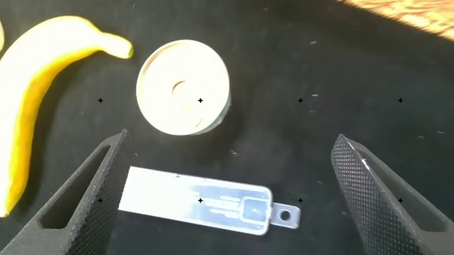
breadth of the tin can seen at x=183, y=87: 6.5 centimetres
